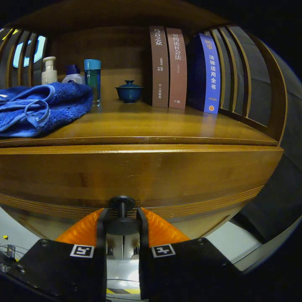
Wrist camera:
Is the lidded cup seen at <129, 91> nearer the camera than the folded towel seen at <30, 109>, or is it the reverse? The folded towel
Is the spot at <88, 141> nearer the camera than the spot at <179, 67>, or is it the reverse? The spot at <88, 141>
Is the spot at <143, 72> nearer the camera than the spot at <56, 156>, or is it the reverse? The spot at <56, 156>
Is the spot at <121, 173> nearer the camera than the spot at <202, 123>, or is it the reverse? The spot at <121, 173>
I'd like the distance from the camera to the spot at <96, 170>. About 105 millimeters
